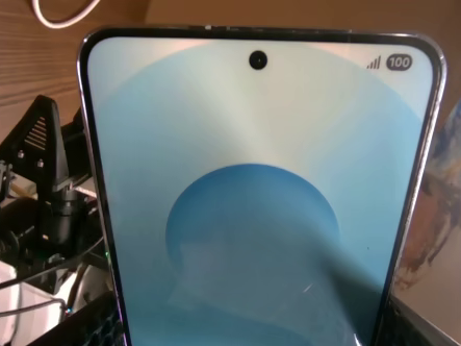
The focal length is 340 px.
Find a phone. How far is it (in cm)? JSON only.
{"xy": [261, 125], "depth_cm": 7.1}
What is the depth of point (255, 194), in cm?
7.7
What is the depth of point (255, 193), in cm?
7.7
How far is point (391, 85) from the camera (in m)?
0.07
